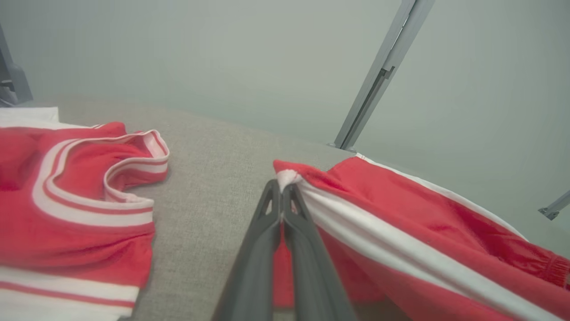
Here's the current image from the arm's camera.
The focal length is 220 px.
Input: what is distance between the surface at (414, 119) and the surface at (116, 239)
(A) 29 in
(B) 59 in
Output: (A) 29 in
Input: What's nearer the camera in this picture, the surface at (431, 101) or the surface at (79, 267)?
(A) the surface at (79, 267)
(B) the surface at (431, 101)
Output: (A) the surface at (79, 267)
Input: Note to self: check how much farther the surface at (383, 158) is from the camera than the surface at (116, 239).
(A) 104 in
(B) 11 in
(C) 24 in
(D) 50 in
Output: (C) 24 in
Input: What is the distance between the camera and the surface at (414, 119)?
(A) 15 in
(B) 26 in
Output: (B) 26 in
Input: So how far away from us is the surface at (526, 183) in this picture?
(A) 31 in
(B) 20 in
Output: (A) 31 in
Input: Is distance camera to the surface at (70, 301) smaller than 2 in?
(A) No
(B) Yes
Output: (A) No
